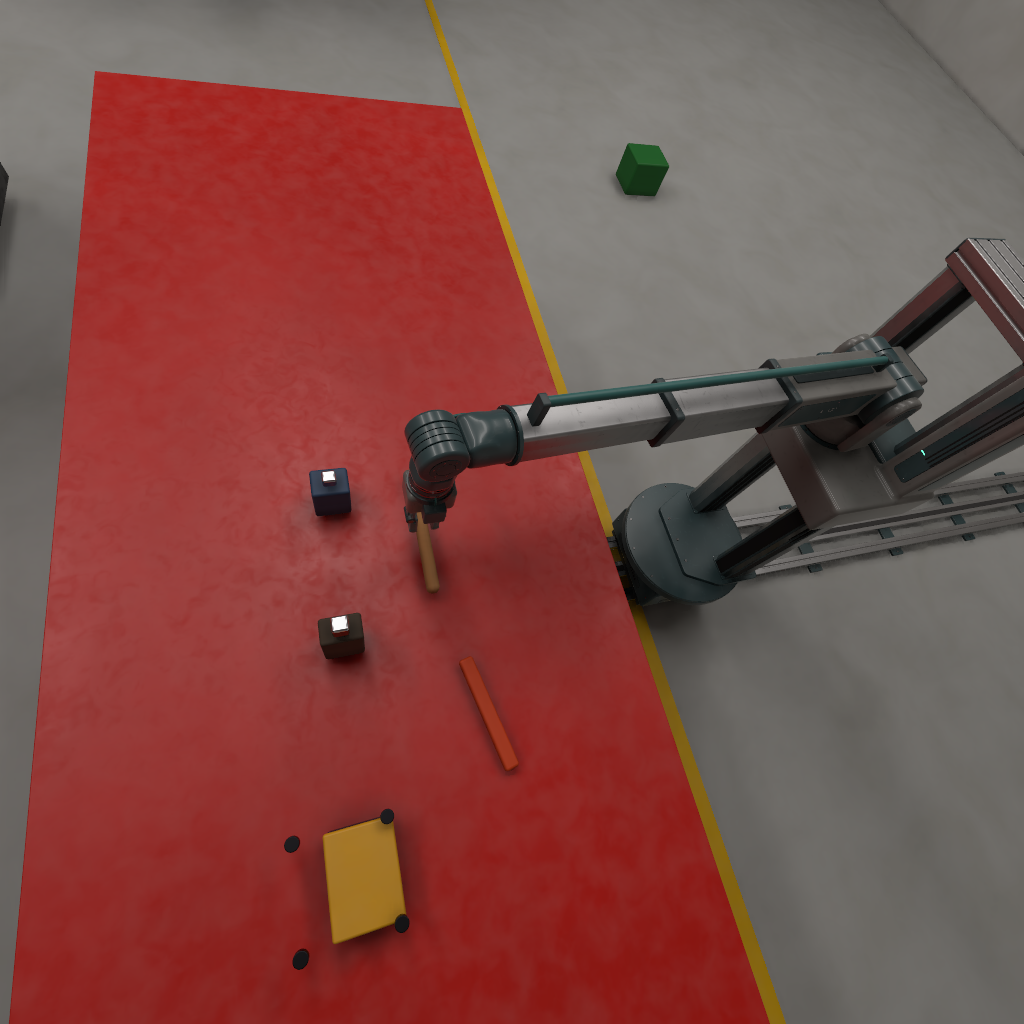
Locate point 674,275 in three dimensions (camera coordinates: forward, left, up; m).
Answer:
(2.821, -0.844, 1.228)

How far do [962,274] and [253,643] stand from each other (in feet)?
4.618

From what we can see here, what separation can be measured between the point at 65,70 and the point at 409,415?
2.954 m

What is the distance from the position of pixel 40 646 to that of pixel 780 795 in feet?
7.379

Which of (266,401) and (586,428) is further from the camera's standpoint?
(266,401)

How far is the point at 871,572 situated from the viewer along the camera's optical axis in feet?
7.385

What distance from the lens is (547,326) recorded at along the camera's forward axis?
2455 mm

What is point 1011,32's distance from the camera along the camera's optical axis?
4.550m

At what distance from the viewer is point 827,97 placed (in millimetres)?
4212

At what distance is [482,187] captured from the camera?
1429 millimetres

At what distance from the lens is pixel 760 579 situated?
6.931ft

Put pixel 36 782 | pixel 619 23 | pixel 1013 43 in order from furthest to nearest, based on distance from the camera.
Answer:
pixel 1013 43
pixel 619 23
pixel 36 782

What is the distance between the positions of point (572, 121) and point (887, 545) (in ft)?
9.589

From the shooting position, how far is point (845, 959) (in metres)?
1.594

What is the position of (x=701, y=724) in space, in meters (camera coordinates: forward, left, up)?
(1.807, -0.630, -0.707)

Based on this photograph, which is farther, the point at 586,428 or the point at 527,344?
the point at 527,344

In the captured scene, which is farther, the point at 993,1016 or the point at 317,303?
the point at 993,1016

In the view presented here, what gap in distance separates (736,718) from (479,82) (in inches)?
143.33

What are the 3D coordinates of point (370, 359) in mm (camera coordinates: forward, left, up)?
(1107, 288, 311)

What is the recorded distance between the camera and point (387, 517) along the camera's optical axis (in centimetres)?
96.5

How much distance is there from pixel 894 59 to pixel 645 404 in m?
6.523

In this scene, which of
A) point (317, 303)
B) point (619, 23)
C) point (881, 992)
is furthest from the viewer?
point (619, 23)

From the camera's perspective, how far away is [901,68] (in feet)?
15.855
